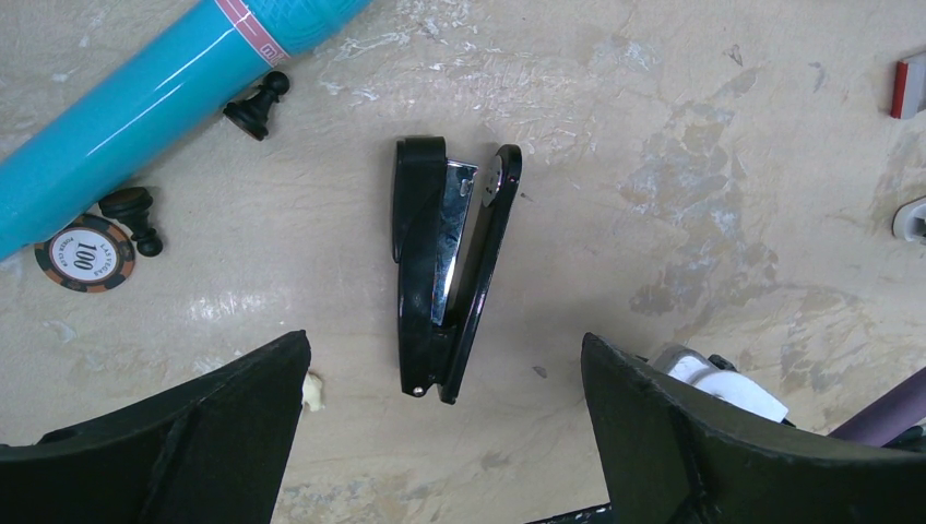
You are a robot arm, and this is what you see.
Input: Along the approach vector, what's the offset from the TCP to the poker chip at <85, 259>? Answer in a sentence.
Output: For the fingertips to be even with the poker chip at <85, 259>, the arm must advance 7.3 cm.
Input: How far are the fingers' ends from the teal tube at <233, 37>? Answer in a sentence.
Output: Measured from the fingertips, the teal tube at <233, 37> is 14.9 cm away.
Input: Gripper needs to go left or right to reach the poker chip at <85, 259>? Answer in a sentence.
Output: For alignment with the poker chip at <85, 259>, the direction of travel is left.
